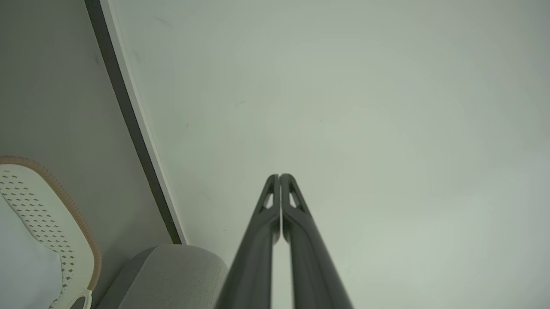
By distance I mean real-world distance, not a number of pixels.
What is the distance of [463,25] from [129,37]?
0.859m

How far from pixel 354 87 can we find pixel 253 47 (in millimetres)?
300

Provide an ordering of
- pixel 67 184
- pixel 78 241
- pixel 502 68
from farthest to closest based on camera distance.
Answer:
pixel 502 68 → pixel 67 184 → pixel 78 241

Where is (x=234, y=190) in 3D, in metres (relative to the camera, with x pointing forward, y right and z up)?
(0.805, -0.158, -0.104)

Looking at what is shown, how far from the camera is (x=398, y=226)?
0.863 metres

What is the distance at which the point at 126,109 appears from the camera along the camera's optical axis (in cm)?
63.7

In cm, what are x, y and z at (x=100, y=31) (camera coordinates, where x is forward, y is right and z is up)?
(52.4, -46.1, 34.9)

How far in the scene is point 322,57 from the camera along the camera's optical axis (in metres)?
0.555

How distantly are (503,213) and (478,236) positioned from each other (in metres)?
0.145

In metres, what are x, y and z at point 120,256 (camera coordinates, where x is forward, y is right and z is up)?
(0.655, -0.497, -0.299)

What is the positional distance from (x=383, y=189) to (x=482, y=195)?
37.7cm

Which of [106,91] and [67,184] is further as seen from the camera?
[106,91]

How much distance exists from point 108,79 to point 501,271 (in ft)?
6.169

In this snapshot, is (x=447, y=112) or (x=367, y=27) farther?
(x=447, y=112)

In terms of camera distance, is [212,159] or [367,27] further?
[212,159]

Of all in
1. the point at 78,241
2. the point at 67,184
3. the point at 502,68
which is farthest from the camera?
the point at 502,68

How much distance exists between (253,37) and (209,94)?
0.199m

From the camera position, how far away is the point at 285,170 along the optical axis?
747mm

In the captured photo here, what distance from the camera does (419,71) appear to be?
22.00 inches

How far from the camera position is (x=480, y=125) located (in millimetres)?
623

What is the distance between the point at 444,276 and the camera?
103.4 centimetres

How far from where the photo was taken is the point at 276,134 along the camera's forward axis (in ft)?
2.221

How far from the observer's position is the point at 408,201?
0.795 m
